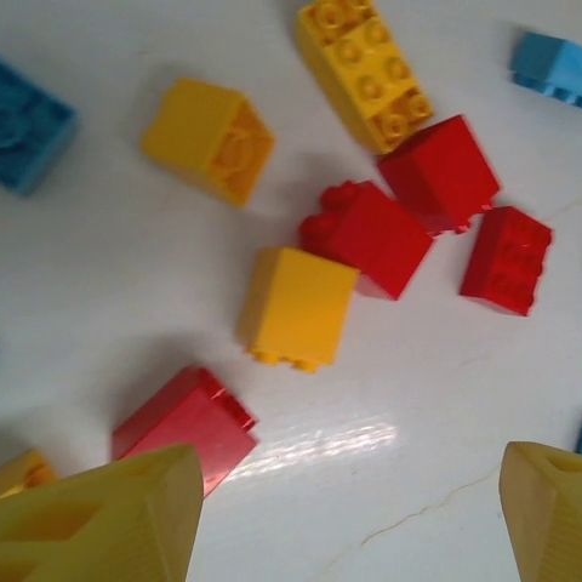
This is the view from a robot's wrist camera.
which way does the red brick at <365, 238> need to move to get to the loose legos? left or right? right
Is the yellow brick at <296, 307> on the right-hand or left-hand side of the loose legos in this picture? left
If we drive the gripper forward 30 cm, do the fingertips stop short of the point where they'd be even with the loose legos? no
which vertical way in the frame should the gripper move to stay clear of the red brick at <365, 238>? down
